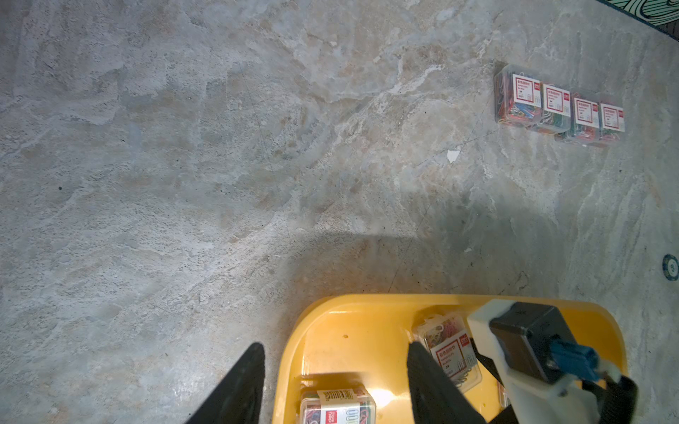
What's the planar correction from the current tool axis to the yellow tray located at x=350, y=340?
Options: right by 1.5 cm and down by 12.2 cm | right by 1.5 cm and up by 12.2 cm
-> right by 1.5 cm and down by 12.2 cm
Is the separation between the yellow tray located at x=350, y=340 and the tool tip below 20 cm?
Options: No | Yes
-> Yes
